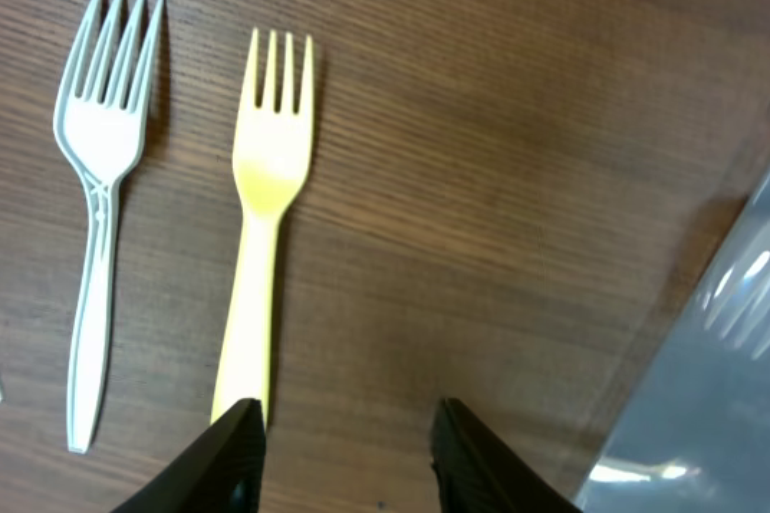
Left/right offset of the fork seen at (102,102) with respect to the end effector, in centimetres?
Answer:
7.9 centimetres left
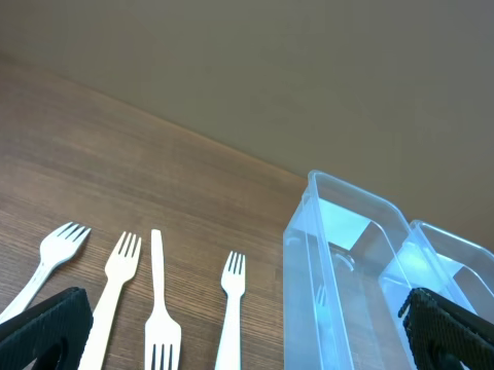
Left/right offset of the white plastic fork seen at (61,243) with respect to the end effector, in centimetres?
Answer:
16.2 centimetres left
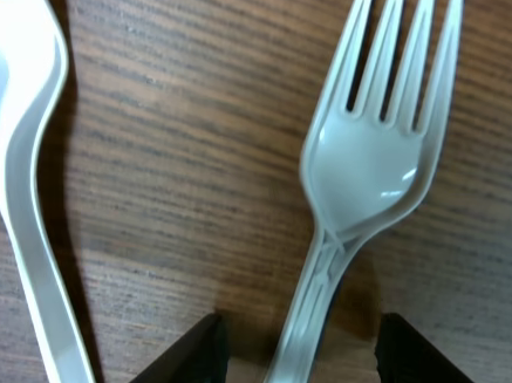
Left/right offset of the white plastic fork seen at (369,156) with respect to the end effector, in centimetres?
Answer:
1.5 centimetres right
